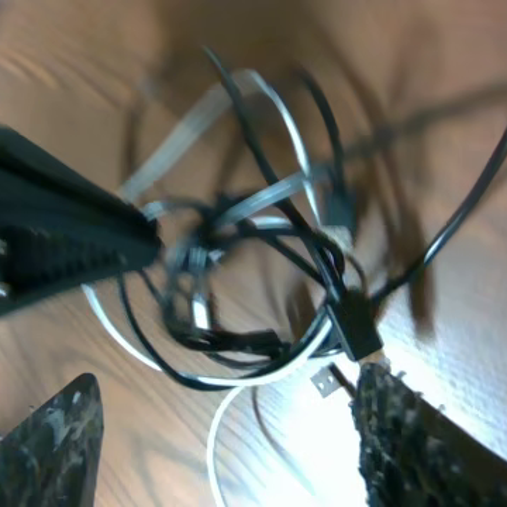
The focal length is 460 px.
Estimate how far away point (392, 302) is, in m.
0.210
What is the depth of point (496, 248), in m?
0.183
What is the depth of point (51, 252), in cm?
18.0
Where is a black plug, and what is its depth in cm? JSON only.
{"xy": [354, 330], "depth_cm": 17.9}
